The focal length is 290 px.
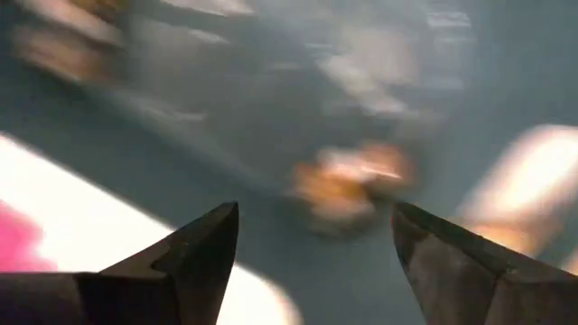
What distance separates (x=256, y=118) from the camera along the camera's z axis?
193 millimetres

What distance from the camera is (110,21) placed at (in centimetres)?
18.6

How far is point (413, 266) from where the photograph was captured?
0.298ft

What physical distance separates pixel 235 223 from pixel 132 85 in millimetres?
150

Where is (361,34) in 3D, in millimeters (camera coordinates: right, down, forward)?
(42, -78, 174)

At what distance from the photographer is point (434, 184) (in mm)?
191

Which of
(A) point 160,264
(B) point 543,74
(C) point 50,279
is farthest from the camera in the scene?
(B) point 543,74

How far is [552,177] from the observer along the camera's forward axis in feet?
0.597

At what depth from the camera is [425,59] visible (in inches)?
6.84

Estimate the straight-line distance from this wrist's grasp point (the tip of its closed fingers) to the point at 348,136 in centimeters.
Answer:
9.2

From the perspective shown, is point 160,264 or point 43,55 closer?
point 160,264

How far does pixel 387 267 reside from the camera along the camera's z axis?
0.684 ft

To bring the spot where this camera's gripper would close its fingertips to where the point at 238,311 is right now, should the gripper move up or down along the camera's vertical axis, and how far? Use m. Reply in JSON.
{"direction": "down", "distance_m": 0.097}

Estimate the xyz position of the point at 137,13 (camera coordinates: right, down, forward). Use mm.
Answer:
(-97, -96, 183)

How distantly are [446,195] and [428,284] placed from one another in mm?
127

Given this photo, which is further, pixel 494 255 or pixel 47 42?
pixel 47 42

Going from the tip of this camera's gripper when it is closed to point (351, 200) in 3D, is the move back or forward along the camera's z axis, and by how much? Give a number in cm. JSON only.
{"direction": "forward", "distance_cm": 8.9}

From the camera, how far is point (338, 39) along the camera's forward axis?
17.6 centimetres

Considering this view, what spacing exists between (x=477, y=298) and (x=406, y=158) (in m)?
0.134

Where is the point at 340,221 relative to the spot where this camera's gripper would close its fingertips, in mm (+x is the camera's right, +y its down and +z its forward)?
(24, 20, 94)

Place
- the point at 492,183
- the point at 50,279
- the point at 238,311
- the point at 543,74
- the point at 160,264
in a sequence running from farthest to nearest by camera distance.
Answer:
1. the point at 238,311
2. the point at 492,183
3. the point at 543,74
4. the point at 160,264
5. the point at 50,279

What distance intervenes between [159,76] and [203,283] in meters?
0.162

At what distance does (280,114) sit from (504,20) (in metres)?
0.138

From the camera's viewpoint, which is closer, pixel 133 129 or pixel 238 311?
pixel 133 129

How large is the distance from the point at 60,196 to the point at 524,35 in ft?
1.070

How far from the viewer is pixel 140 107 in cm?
20.0

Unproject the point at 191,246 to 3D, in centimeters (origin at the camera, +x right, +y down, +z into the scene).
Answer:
(-2.4, 2.0, 7.0)
